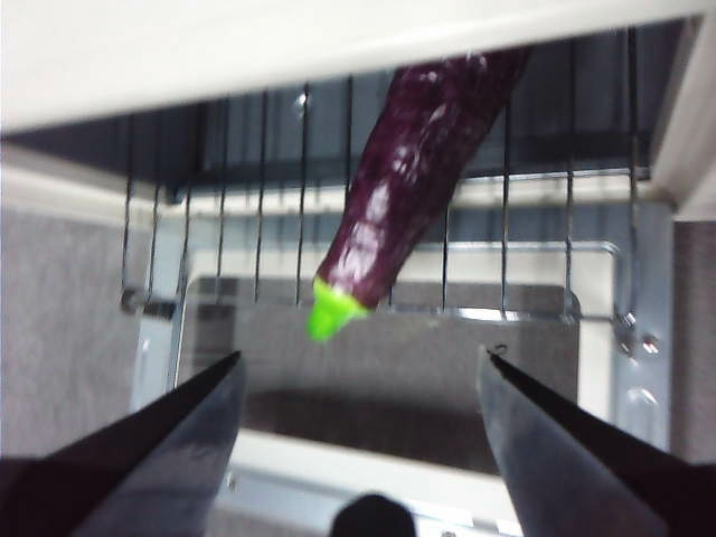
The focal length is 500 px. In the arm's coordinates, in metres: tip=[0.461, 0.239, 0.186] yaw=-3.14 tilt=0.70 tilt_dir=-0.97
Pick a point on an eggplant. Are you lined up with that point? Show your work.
Eggplant: pixel (420, 168)
Spot straight below the gripper: (494, 376)
Offset right in the picture: about 0.001 m
Offset up in the picture: about 0.070 m
Picture right, in the arm's axes = (cos(yaw), sin(yaw)) = (cos(-3.14), sin(-3.14)) = (-1.000, -0.002)
Picture up, in the arm's axes = (-sin(yaw), cos(yaw)) = (0.002, -1.000)
Move = offset right * picture right + offset up * picture up = 0.001 * (-1.000, -0.002) + 0.070 * (0.002, -1.000) = (-0.001, -0.070) m
Goal = tip + move = (0.461, 0.239) + (-0.001, -0.070) = (0.460, 0.169) m
Length of the move = sqrt((-0.001)^2 + (-0.070)^2) = 0.070 m
Lined up (within 0.02 m)? 0.070 >= 0.02, so no
